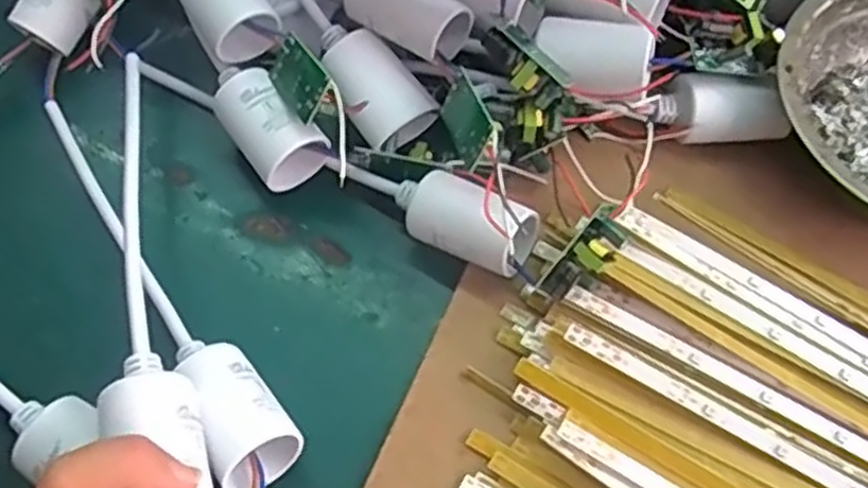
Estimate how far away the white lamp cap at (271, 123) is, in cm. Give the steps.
Edge pixels: (230, 76), (308, 179)
Physical span ≈ 5.1 cm
Apparent span = √((308 - 230)² + (179 - 76)²) = 129 px
Focal length ≈ 800 px
Depth = focal length × physical span / apparent span = 800 × 5.1 / 129 = 31.6 cm
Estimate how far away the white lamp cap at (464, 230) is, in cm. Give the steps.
Edge pixels: (411, 196), (533, 247)
Physical span ≈ 4.8 cm
Apparent span = √((533 - 411)² + (247 - 196)²) = 132 px
Depth = focal length × physical span / apparent span = 800 × 4.8 / 132 = 29.1 cm
